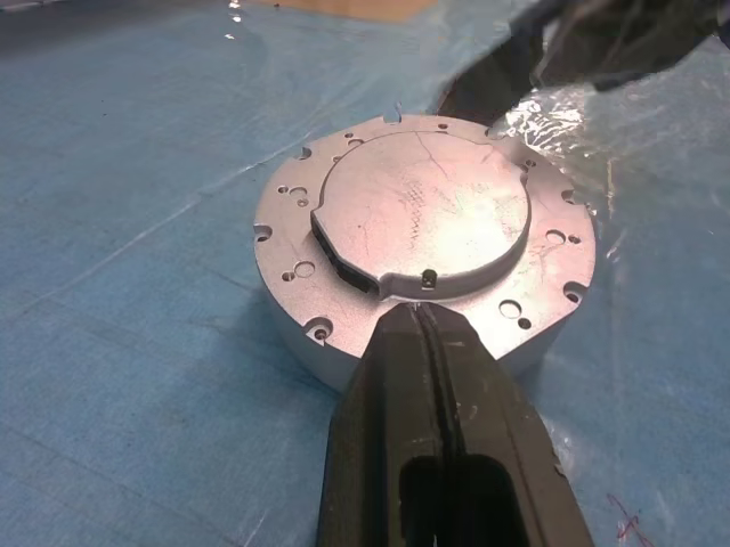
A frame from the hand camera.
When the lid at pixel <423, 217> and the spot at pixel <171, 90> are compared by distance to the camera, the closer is the lid at pixel <423, 217>.
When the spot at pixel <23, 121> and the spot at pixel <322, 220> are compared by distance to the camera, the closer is the spot at pixel <322, 220>.
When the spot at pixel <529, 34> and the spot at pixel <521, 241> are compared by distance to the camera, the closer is the spot at pixel <521, 241>.
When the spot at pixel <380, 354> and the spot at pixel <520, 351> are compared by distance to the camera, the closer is the spot at pixel <380, 354>.
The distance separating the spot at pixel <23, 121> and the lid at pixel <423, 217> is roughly 28.1 centimeters.
